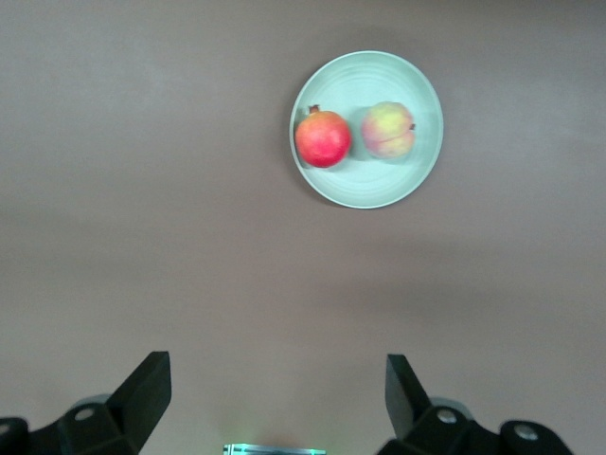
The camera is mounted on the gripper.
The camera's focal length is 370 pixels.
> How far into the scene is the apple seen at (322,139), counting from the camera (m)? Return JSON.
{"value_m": 0.499}
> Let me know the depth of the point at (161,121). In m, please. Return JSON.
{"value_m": 0.545}
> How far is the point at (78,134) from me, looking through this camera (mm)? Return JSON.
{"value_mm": 544}
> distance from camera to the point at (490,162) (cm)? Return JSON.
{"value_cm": 58.0}
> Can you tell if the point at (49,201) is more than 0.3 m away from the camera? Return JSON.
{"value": true}
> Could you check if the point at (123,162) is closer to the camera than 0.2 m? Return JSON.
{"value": false}
